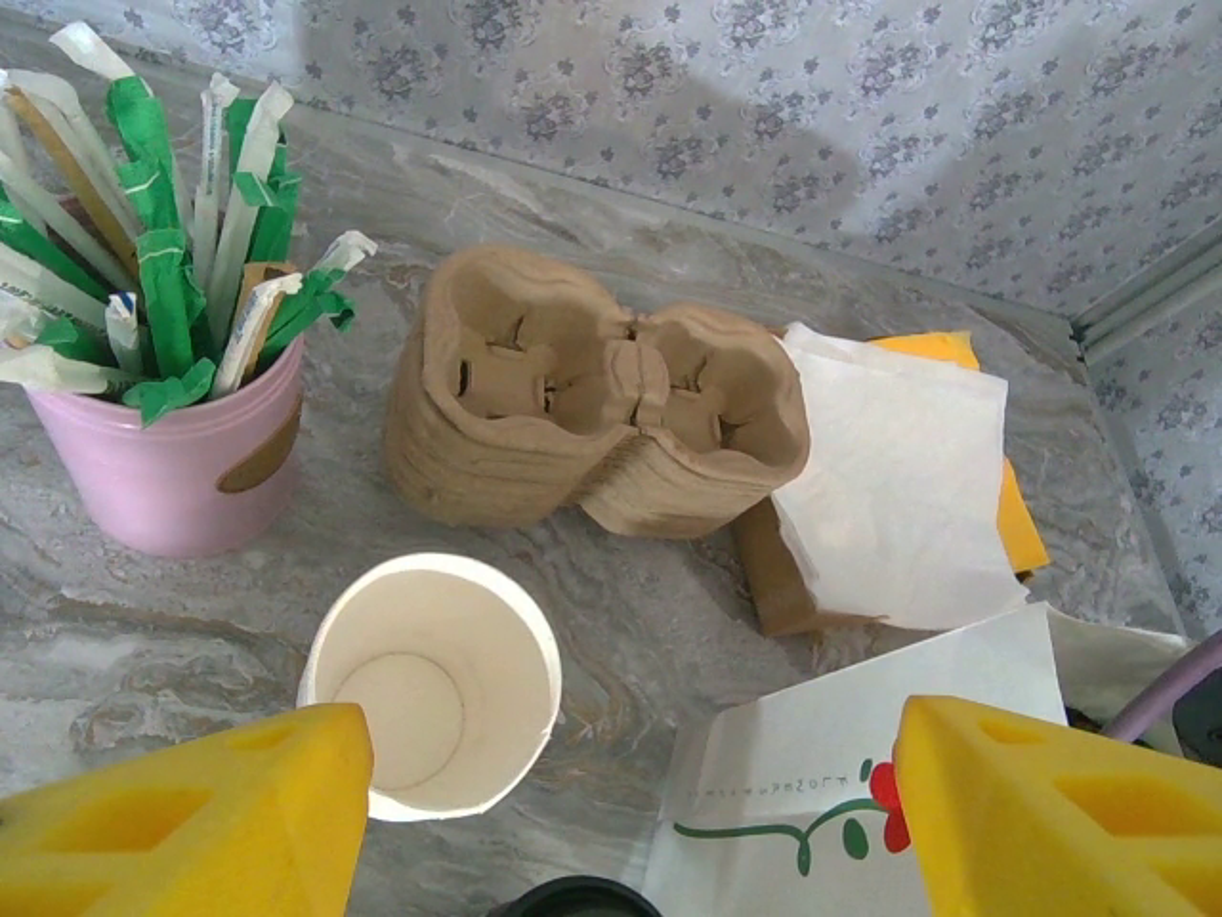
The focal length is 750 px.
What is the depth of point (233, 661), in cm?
37.6
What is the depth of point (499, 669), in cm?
31.6
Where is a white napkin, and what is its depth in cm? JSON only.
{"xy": [888, 514], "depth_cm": 53.1}
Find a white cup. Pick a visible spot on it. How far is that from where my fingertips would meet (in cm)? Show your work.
Where the fingertips would meet: at (630, 741), depth ≈ 9.3 cm
White cup: at (434, 640), depth ≈ 34.1 cm
Ahead = object depth - fingertip depth = 34.1 - 9.3 = 24.8 cm
Right of the fingertips ≈ -8.6 cm
Down from the fingertips ≈ 4.8 cm
Straight-line distance = √(ahead² + right² + down²) = √(24.8² + (-8.6)² + 4.8²) = 26.7 cm
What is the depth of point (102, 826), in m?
0.068
